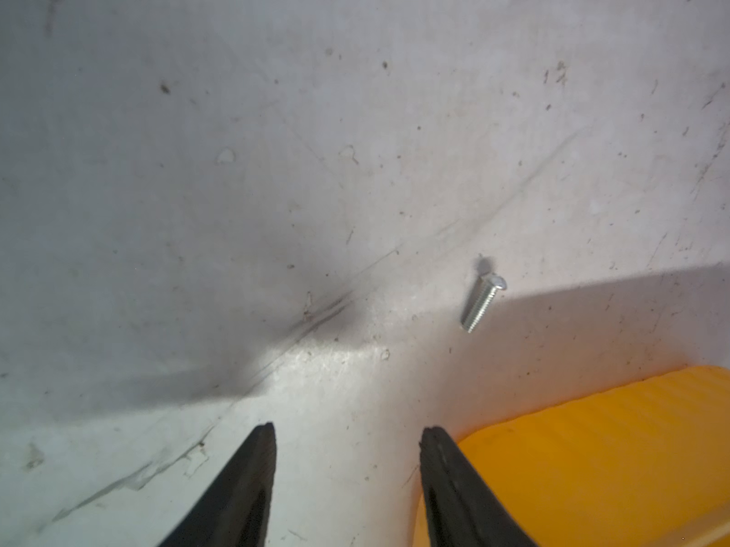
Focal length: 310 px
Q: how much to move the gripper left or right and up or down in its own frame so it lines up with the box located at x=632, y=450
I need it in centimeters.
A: 12.0 cm right, 3.6 cm down
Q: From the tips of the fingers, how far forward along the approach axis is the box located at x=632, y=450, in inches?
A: 0.9 in
